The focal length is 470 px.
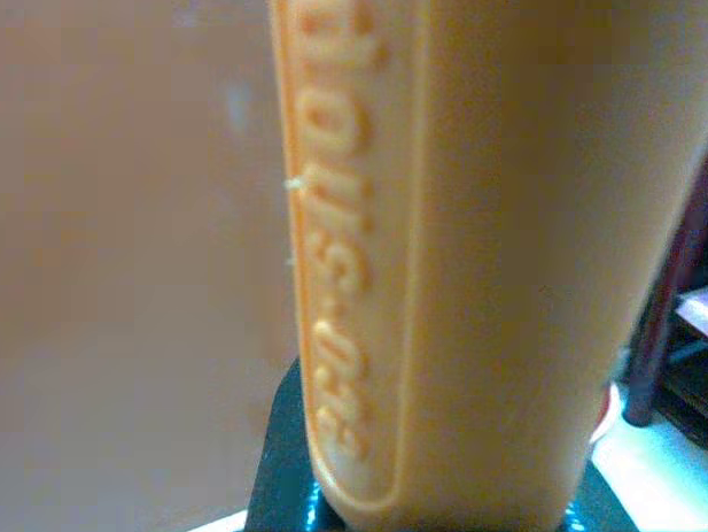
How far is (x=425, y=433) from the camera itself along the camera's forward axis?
0.060 meters

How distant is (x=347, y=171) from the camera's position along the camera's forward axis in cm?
5.1

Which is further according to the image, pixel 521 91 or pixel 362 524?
pixel 362 524

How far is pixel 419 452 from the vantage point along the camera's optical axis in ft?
0.200

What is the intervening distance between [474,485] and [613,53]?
5.2 centimetres

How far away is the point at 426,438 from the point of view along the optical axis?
60 millimetres

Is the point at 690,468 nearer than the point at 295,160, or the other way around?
the point at 295,160

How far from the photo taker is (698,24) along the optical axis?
0.040 m

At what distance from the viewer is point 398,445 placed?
62 millimetres

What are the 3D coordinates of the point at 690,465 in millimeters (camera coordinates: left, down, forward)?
(-577, 343, 795)

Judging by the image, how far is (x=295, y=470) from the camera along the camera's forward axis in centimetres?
7.2

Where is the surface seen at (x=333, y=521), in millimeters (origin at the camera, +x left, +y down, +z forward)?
(3, 37, 68)

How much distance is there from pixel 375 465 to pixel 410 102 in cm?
4.8

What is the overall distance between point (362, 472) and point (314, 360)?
0.057 ft

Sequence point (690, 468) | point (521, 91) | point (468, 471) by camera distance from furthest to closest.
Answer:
point (690, 468) > point (468, 471) > point (521, 91)

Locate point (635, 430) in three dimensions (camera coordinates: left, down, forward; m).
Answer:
(-0.513, 0.300, 0.846)

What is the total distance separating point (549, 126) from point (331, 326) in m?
0.036

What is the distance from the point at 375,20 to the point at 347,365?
0.135 feet

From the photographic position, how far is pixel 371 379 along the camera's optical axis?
6.1 cm

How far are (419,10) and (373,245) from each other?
0.078 feet

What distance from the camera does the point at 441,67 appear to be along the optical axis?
42mm

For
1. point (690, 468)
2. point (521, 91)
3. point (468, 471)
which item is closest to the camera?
point (521, 91)
